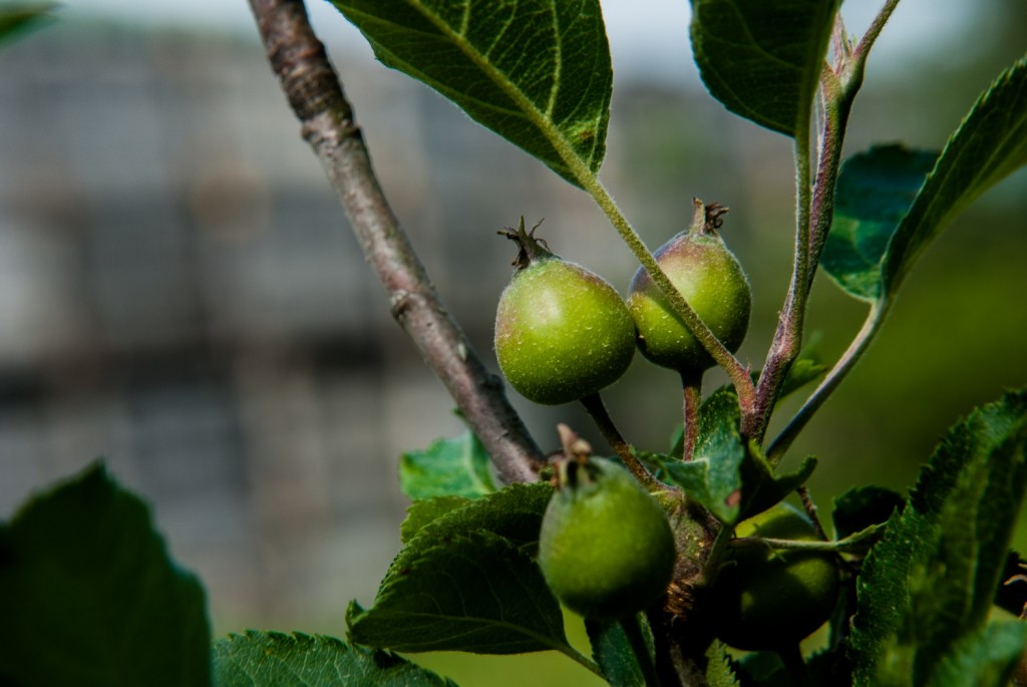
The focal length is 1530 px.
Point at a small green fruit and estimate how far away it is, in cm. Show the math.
Location: (561, 327)
Opposite edges: (522, 218), (588, 394)
Size in the image = √((588 - 522)² + (394 - 218)²) = 188 px
Physical size ≈ 3.1 cm
Distance from the camera = focal length × physical size / size in the image = 1530 × 3.1 / 188 = 25.2 cm
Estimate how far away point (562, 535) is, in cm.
21.5
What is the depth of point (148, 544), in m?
0.182
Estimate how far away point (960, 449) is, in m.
0.219
